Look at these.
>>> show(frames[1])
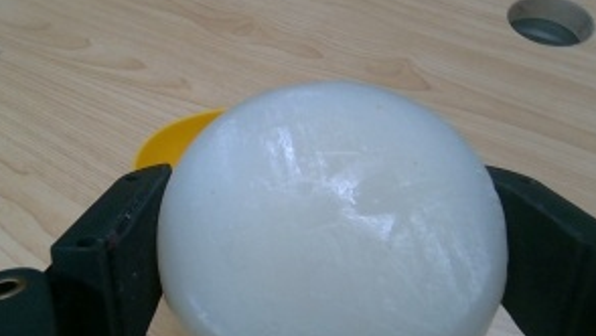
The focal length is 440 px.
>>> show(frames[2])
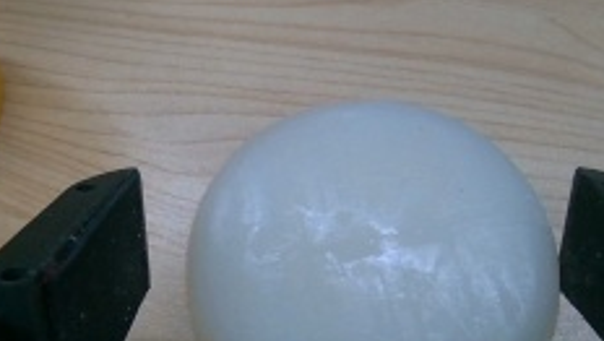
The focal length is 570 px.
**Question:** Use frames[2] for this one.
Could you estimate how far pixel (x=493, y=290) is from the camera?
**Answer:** About 3.0in.

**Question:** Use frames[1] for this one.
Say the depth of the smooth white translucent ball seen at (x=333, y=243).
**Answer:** About 2.9in.

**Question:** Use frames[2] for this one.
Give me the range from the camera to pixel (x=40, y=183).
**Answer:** About 5.7in.

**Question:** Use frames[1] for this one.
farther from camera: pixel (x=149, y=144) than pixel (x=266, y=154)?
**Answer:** Yes.

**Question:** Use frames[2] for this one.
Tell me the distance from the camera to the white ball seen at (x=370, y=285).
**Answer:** About 3.0in.

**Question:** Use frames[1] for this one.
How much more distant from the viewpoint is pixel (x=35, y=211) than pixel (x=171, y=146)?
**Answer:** About 1.8in.

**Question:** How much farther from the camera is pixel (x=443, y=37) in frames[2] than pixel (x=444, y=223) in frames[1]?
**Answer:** 3.5in.

